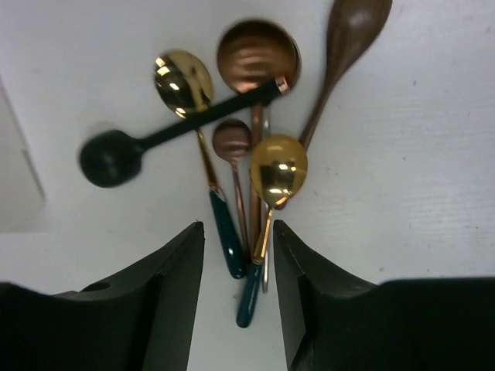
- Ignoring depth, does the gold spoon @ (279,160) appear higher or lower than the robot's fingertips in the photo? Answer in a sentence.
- The gold spoon @ (279,160) is higher in the photo.
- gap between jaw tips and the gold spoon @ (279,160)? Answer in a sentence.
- The gold spoon @ (279,160) is 7.7cm away.
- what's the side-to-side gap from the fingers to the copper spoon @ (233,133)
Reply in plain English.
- 0.6cm to the left to line up with the copper spoon @ (233,133).
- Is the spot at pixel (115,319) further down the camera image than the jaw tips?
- Yes.
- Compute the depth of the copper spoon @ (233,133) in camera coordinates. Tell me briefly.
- 22.0cm or so.
